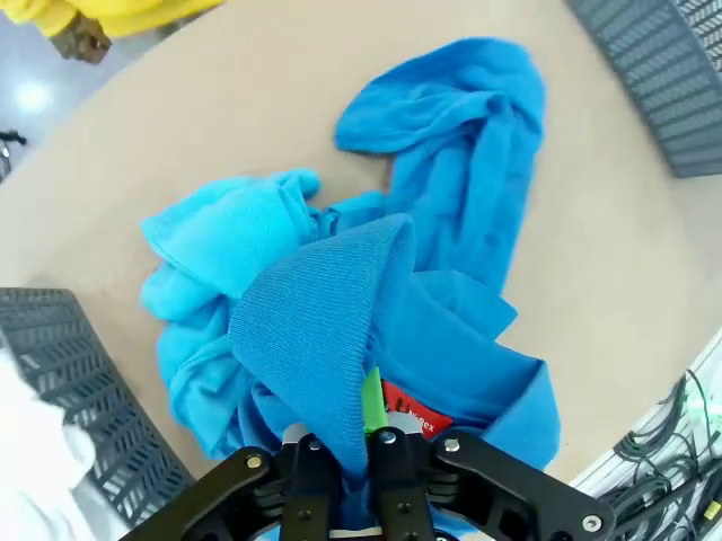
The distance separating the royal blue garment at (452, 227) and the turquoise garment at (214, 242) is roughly 17.0 centimetres.
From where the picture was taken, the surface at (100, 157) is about 30.6 centimetres away.
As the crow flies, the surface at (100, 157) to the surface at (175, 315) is 17.4 centimetres.
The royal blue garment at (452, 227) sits 29.7 centimetres from the camera.
